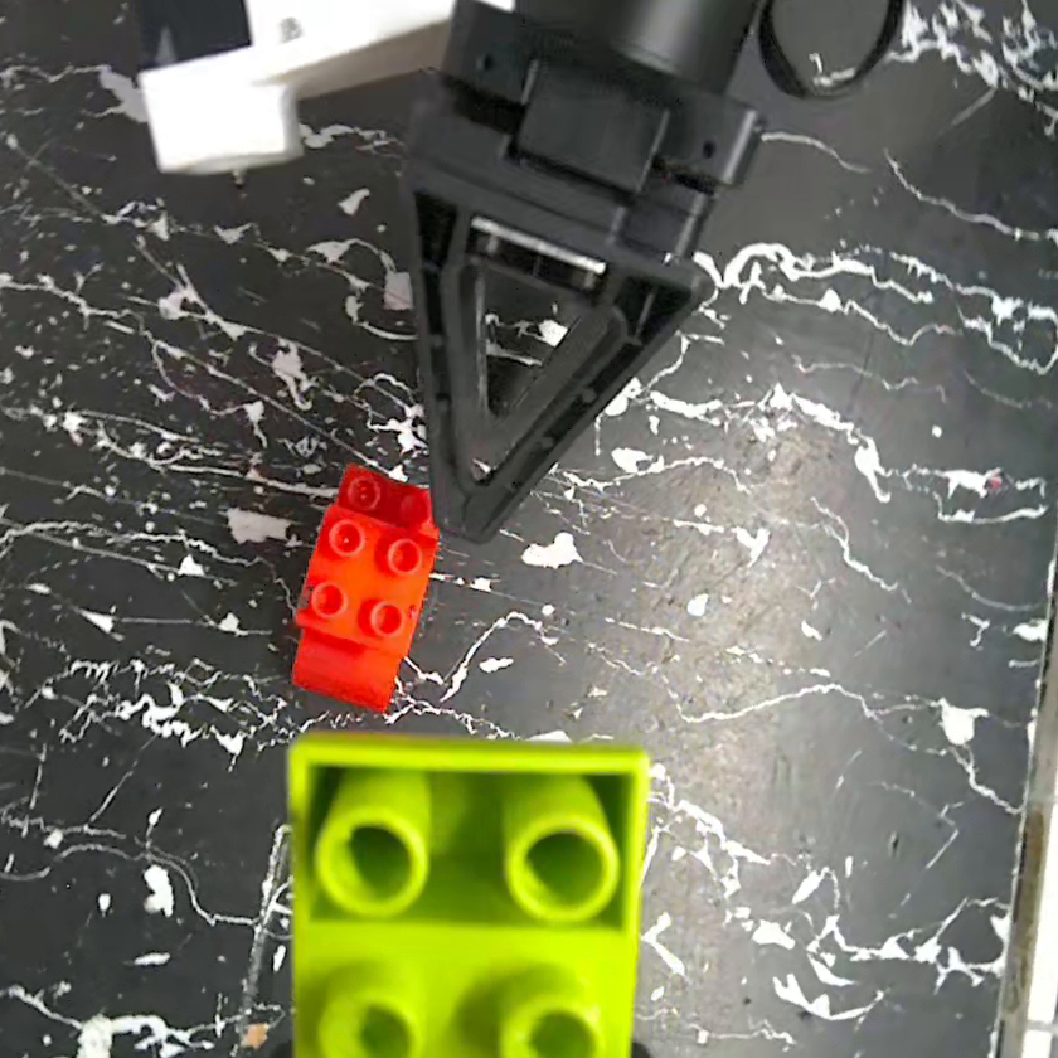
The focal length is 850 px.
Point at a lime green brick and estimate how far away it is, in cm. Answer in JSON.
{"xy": [464, 986], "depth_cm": 8.1}
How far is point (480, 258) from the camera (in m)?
0.178
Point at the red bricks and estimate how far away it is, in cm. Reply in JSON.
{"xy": [367, 586], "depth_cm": 24.1}
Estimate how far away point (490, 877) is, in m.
0.084
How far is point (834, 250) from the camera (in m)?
0.313
